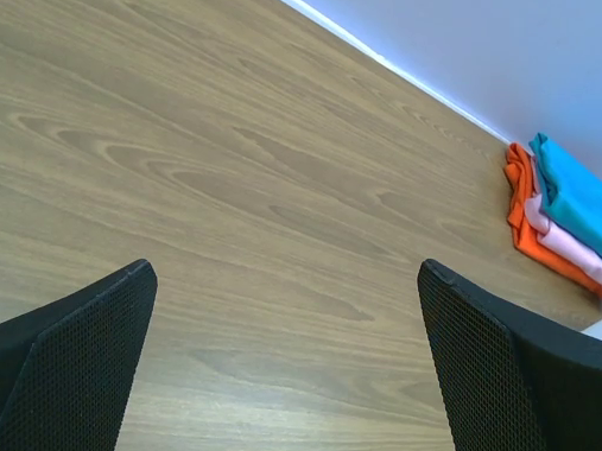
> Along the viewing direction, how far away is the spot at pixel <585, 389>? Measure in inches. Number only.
2.4
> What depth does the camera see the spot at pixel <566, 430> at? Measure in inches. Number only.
2.6
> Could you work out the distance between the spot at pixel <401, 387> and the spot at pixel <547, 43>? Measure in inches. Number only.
20.8
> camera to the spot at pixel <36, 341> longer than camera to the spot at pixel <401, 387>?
no
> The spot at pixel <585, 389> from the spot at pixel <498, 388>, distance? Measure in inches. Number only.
1.2
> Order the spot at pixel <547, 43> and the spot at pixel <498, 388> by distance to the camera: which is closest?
spot at pixel <498, 388>
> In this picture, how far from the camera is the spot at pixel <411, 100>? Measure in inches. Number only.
26.6
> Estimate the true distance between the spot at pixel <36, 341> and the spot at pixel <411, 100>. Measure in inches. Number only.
26.0
